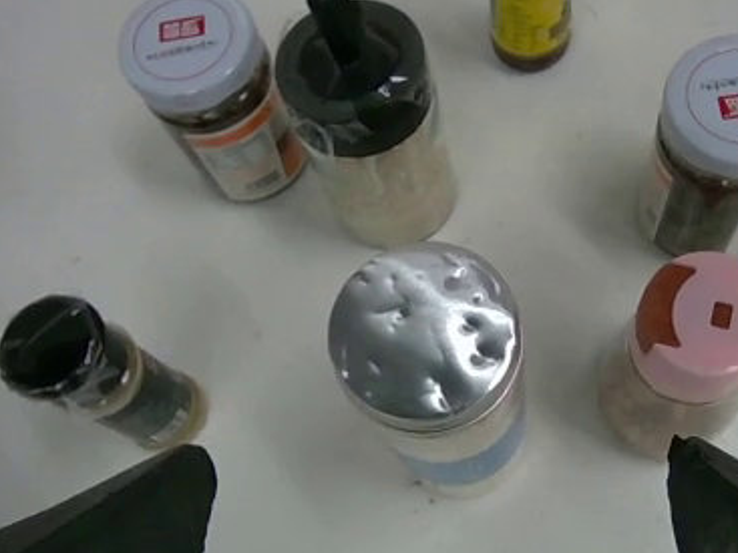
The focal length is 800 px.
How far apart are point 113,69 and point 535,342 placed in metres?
0.295

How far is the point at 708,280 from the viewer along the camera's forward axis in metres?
0.265

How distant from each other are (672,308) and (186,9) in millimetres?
247

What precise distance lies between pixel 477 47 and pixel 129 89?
0.200 meters

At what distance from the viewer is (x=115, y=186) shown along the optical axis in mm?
459

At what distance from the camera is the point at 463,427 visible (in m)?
0.229

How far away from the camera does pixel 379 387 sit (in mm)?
227

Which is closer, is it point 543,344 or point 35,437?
point 543,344

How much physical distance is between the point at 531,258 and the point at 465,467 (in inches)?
5.78

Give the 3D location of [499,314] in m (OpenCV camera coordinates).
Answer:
(0.038, 0.011, 0.231)

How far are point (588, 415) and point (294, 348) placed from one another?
0.147 m

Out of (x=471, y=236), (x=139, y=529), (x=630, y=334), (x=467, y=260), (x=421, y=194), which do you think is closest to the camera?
(x=139, y=529)

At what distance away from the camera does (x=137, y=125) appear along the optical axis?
473 mm

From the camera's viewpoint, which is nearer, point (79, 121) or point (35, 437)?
point (35, 437)

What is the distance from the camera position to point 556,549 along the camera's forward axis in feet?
1.102

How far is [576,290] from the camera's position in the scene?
0.384m

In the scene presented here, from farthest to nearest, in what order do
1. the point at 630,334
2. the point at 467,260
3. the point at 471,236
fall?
1. the point at 471,236
2. the point at 630,334
3. the point at 467,260

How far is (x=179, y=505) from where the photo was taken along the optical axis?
136 mm

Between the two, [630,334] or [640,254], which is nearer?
[630,334]

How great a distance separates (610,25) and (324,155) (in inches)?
8.05

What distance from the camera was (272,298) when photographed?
1.356ft

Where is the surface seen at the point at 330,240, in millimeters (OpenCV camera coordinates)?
(-19, -18, 421)

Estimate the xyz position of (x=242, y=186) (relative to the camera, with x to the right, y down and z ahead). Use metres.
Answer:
(-0.062, -0.045, 0.416)
